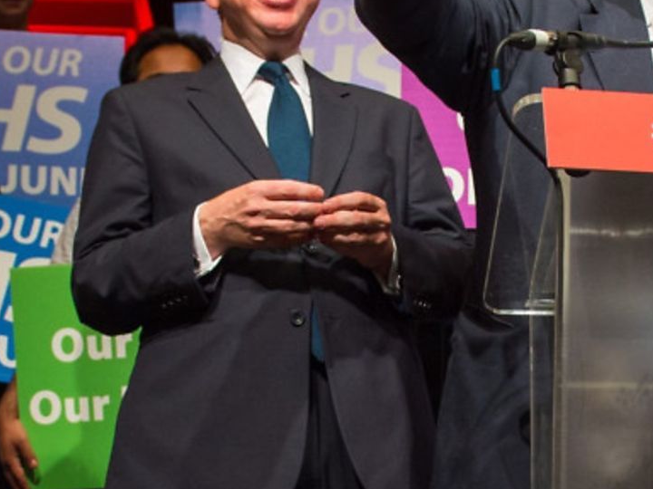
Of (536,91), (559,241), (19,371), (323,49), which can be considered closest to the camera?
(559,241)

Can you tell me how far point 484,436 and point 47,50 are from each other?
10.1 ft

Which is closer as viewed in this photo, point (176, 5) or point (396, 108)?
point (396, 108)

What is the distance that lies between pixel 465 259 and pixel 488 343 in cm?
55

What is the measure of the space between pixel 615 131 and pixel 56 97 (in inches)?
138

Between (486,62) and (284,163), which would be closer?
(486,62)

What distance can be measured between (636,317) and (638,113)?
20cm

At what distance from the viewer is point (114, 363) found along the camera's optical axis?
362cm

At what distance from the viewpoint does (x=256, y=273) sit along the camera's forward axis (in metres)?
2.70

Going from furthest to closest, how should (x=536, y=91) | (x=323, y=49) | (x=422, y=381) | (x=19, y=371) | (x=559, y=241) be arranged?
(x=323, y=49)
(x=19, y=371)
(x=422, y=381)
(x=536, y=91)
(x=559, y=241)

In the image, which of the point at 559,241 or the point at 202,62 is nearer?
the point at 559,241

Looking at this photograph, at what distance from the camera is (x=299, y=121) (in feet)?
9.47

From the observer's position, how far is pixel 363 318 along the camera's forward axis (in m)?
2.72

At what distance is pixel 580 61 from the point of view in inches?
73.0

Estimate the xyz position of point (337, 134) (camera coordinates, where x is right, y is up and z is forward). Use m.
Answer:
(0.02, 0.17, 2.86)

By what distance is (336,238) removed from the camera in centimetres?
260

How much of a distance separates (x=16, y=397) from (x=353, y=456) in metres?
1.23

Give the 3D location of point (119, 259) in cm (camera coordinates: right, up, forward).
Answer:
(-30, -2, 265)

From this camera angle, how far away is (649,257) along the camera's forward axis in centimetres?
174

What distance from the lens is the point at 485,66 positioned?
236cm

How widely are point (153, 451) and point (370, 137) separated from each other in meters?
0.63

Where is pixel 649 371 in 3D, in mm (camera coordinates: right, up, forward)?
(308, -121, 1731)

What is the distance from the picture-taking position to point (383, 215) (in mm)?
2630
